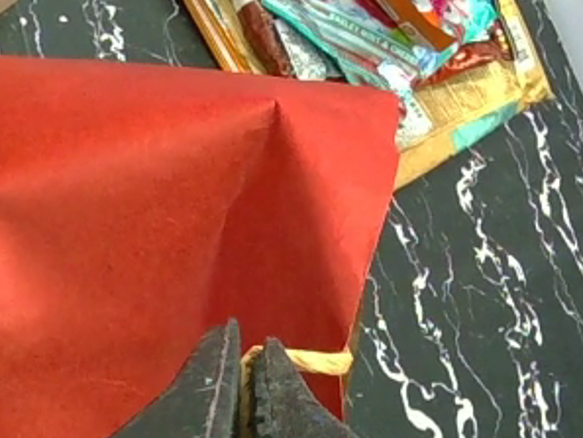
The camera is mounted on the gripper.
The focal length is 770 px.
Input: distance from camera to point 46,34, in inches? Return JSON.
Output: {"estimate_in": 18.6}
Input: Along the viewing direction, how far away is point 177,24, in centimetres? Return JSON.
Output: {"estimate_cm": 53.6}
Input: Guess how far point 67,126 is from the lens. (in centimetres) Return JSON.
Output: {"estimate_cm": 22.1}
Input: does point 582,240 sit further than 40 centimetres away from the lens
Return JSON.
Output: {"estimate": true}
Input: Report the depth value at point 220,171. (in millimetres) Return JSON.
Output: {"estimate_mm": 213}
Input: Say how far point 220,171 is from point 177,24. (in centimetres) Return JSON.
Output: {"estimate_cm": 35.0}
